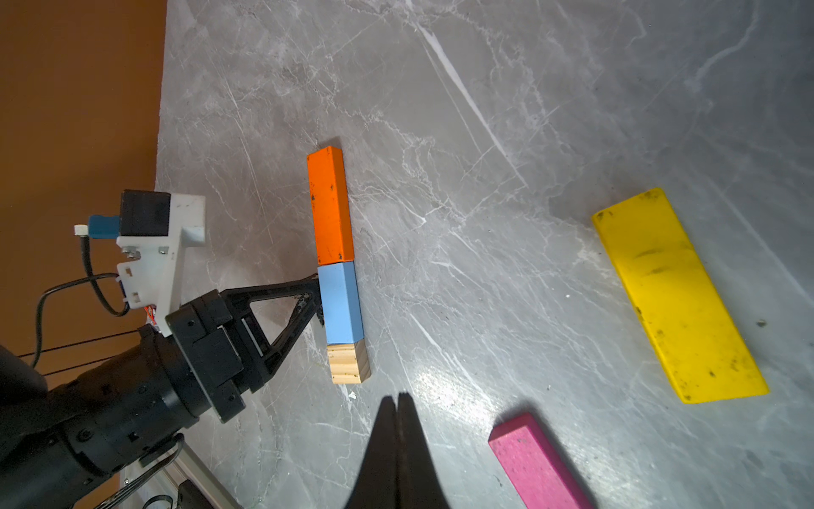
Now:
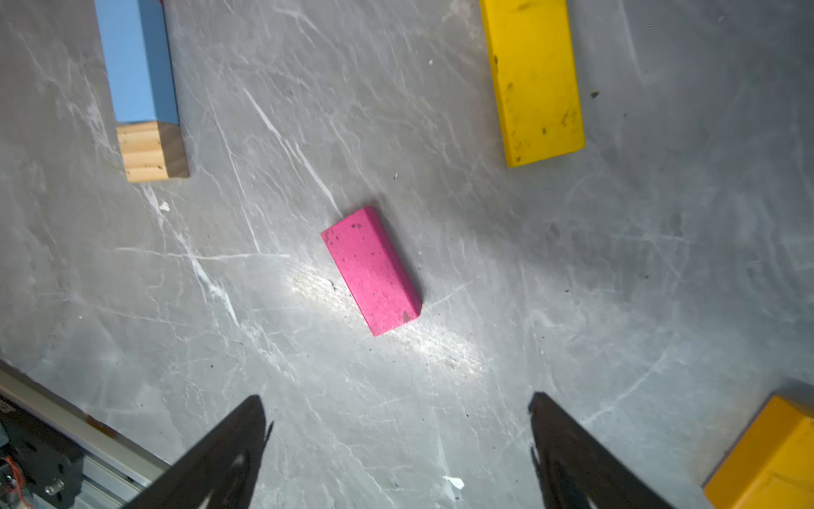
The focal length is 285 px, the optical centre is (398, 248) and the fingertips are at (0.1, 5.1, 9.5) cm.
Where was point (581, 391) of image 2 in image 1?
out of view
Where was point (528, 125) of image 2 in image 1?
[690, 367]
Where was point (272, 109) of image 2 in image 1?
[432, 329]
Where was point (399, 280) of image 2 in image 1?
[574, 499]
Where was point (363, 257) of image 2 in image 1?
[532, 470]
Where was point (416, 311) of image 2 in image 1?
out of view
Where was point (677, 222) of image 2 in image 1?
out of view
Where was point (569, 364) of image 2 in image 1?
out of view
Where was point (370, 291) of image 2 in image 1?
[544, 504]
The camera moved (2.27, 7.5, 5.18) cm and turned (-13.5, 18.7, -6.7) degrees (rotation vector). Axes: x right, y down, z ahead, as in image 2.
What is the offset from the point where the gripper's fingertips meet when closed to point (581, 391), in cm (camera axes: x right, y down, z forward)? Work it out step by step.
In image 1: out of view, so can't triangulate
Estimated depth ≈ 15.3 cm
Right of the camera ≈ 9.8 cm
Down from the camera ≈ 7.2 cm
Offset = (right, down, depth) - fingertips = (9.8, 7.2, 15.3) - (0.1, 5.1, 9.5) = (9.7, 2.1, 5.8) cm
If I closed now, would that point be between the fingertips? no
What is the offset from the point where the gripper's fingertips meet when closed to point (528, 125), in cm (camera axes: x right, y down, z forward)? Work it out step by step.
In image 1: (690, 367)
Lens distortion: small, but non-square pixels can throw off triangulation
Estimated depth ≈ 12.0 cm
Right of the camera ≈ 5.5 cm
Down from the camera ≈ -4.8 cm
Offset = (right, down, depth) - fingertips = (5.5, -4.8, 12.0) - (0.1, 5.1, 9.5) = (5.4, -9.9, 2.5) cm
If I closed now, would that point be between the fingertips? no
